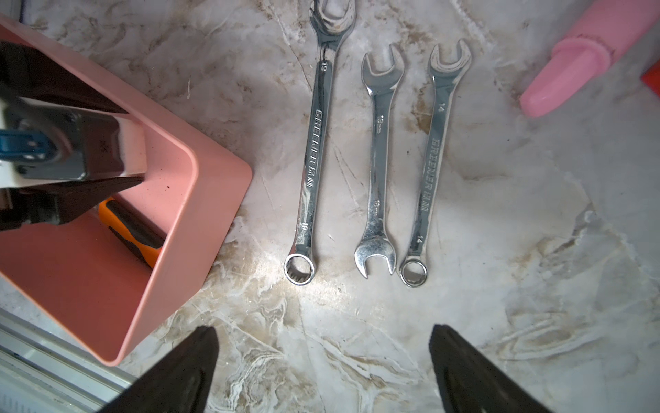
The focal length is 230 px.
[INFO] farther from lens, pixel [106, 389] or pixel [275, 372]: pixel [106, 389]
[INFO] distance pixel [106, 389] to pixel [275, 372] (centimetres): 22.7
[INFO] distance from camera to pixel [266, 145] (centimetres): 21.0
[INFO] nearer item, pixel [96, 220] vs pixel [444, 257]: pixel [444, 257]
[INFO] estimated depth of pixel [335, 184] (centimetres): 20.1
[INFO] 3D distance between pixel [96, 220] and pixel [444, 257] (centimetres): 35.3
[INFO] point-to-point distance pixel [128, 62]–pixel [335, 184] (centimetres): 23.5
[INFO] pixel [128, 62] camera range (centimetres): 22.9
